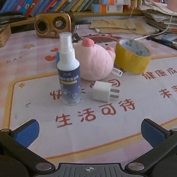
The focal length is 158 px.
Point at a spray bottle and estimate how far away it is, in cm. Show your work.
Location: (68, 71)
Opposite edges: (57, 69), (79, 68)
Size in the image = √((79 - 57)² + (69 - 68)²) = 22 px
Physical size ≈ 3.2 cm
Depth = focal length · physical size / size in the image = 158 · 3.2 / 22 = 23.0 cm
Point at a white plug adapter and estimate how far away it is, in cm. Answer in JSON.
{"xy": [105, 91], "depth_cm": 25.6}
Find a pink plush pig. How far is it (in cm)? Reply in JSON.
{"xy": [94, 61], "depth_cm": 26.7}
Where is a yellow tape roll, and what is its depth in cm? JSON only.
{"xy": [132, 56], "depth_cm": 31.1}
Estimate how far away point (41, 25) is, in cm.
48.9
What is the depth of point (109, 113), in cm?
24.6
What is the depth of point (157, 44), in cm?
48.1
